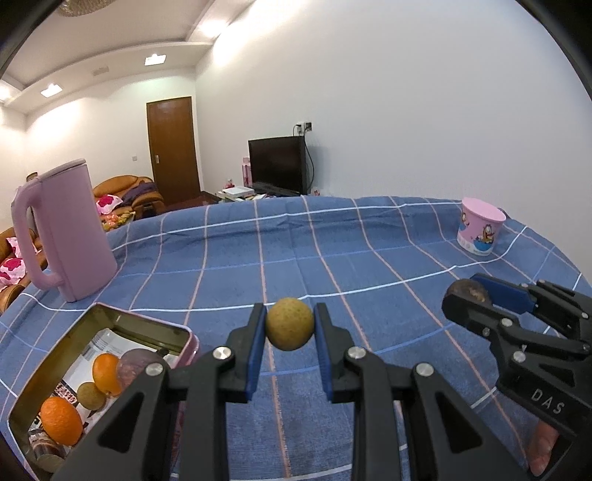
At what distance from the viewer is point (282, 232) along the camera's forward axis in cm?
36.9

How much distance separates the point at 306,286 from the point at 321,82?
159.8 centimetres

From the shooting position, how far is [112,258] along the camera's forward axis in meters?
0.33

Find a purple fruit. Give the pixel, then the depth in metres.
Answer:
(139, 361), 0.122 metres

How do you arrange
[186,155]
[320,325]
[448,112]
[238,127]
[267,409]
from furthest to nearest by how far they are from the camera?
[186,155] > [238,127] > [448,112] > [267,409] > [320,325]

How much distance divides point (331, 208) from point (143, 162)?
415.7cm

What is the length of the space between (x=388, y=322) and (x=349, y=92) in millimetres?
1439

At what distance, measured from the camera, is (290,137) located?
150.6 centimetres

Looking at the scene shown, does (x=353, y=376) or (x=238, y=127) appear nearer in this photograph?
(x=353, y=376)

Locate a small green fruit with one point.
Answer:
[91, 395]

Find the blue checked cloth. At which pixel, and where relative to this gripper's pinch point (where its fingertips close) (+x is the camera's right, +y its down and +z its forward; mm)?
(296, 259), offset (10, -25, 205)

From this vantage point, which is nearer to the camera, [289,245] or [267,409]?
[267,409]

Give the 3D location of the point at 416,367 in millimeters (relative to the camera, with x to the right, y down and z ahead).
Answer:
(46, 42, 66)

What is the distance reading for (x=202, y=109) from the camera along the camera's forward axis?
3159 mm

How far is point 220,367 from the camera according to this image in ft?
0.24

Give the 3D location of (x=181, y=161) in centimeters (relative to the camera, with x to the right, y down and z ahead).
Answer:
(-203.0, -172.5, 365.0)

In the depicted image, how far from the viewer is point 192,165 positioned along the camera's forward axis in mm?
3819

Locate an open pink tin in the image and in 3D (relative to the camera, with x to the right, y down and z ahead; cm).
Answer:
[185,335], at (-8.5, 6.7, 16.2)

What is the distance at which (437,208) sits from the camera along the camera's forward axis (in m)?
0.40

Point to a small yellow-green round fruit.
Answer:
(289, 324)

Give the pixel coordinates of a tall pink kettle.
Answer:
(70, 237)

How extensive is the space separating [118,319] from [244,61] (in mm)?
2756

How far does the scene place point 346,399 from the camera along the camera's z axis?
67 millimetres
